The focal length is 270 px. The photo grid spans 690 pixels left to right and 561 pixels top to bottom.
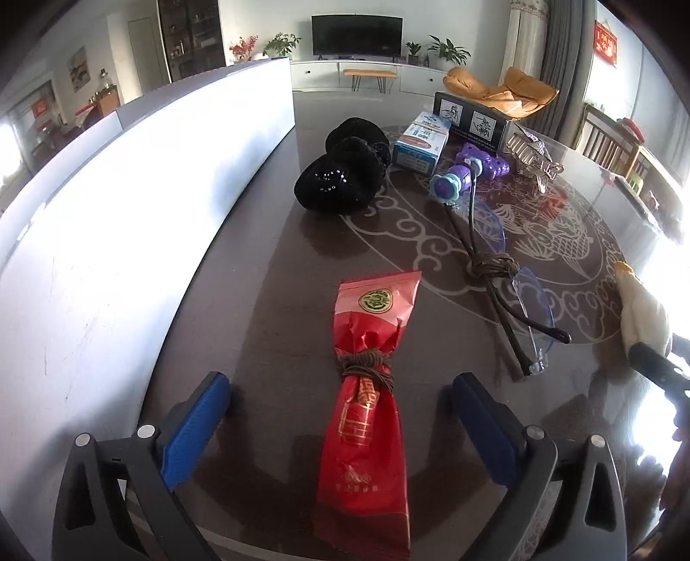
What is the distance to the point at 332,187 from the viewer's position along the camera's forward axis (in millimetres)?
143

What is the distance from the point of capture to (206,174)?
132 mm

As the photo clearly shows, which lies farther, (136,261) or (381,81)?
(381,81)

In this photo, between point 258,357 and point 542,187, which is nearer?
point 258,357

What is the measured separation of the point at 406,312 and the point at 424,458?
60 millimetres

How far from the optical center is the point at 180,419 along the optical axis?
2.73 inches

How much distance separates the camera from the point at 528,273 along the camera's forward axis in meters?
0.14

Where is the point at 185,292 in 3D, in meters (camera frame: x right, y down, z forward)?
(-0.088, -0.004, 0.135)

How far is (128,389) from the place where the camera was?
87 mm

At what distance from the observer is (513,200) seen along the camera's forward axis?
0.19 m

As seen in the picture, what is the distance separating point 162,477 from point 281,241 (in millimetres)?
136

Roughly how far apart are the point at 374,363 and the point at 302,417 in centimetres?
3.9

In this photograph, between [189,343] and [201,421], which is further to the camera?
[189,343]

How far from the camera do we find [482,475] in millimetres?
81

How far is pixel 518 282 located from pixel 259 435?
16.2 centimetres

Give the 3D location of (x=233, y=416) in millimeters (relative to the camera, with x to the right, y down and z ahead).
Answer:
(-44, 50, 99)

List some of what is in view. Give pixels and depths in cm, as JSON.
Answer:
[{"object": "black fuzzy pouch", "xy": [340, 181], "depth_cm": 14.0}, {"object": "purple toy", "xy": [466, 171], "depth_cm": 17.5}]

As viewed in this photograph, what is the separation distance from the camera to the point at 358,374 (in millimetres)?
87
